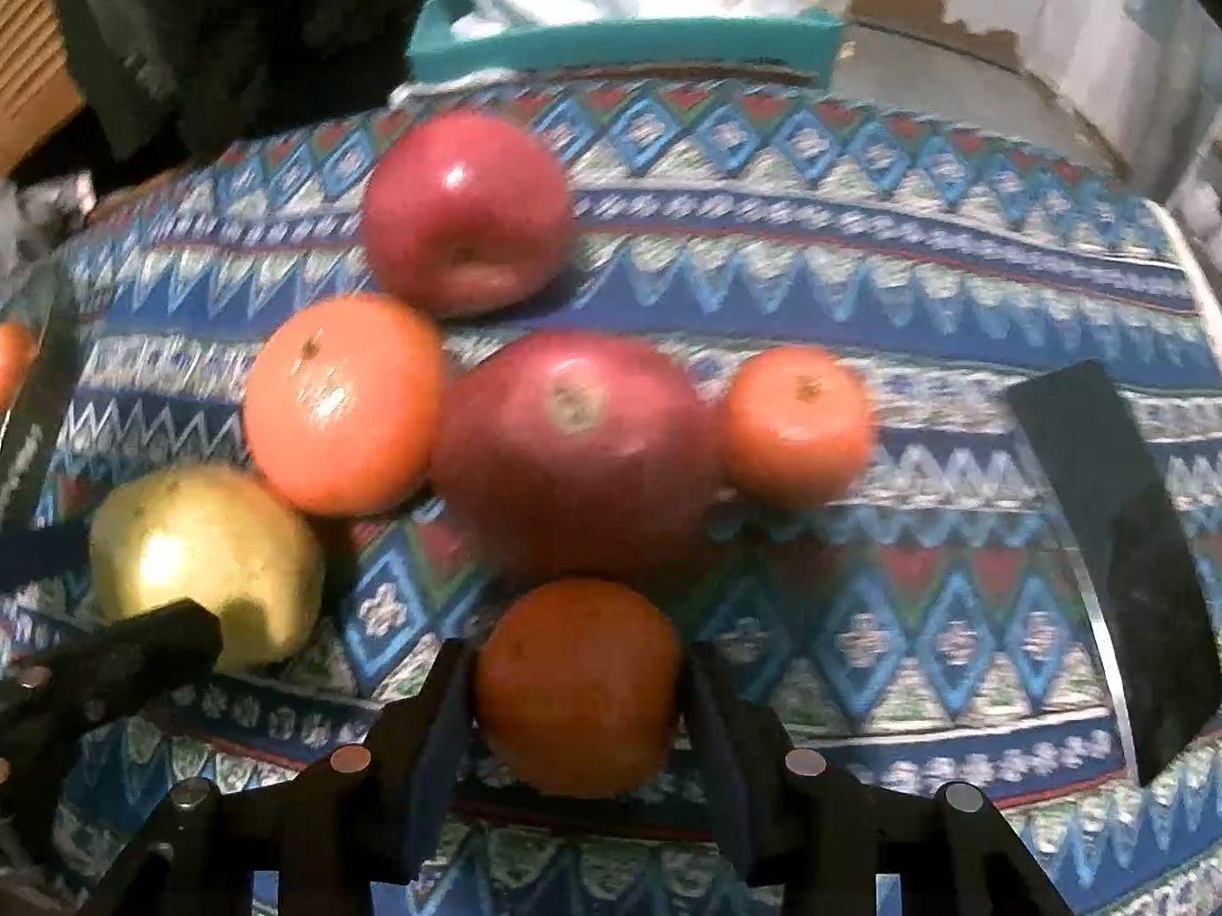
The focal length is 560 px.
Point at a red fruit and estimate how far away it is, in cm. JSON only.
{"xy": [579, 453], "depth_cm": 11.3}
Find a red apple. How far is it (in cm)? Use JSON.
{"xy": [468, 225], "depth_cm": 14.1}
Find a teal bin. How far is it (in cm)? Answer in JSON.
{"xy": [548, 50], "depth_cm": 30.7}
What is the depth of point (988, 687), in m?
0.130
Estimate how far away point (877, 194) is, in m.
0.182
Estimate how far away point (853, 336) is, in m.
0.175
